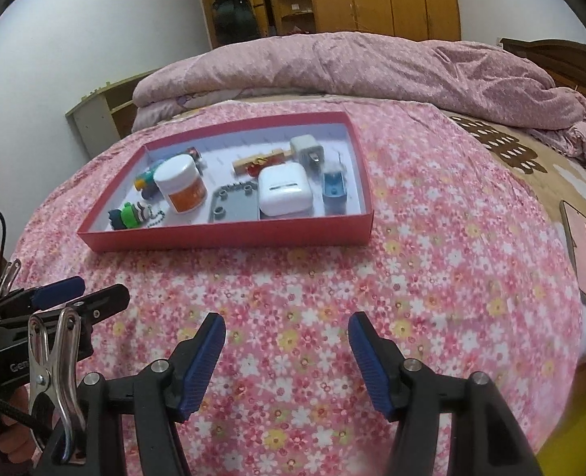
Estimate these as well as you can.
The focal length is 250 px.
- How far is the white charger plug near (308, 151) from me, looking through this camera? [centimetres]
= 22.2
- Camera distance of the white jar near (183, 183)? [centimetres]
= 19.9
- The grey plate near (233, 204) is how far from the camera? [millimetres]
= 215
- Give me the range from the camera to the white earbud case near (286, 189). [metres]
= 0.190
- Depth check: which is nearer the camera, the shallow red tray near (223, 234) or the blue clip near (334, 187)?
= shallow red tray
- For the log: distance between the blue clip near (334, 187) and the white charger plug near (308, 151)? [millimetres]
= 49
